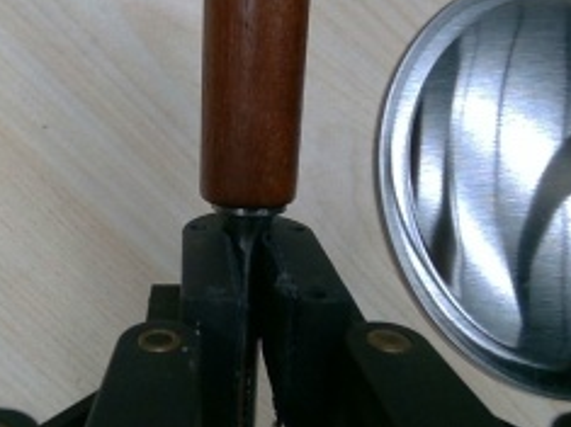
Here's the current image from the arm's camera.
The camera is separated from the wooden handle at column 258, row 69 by 0.083 m.
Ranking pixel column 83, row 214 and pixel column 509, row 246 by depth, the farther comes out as pixel column 509, row 246.
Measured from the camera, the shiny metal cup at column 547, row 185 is 0.192 m away.
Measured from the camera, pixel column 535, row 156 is 0.192 m away.
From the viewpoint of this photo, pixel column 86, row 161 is 0.149 m away.
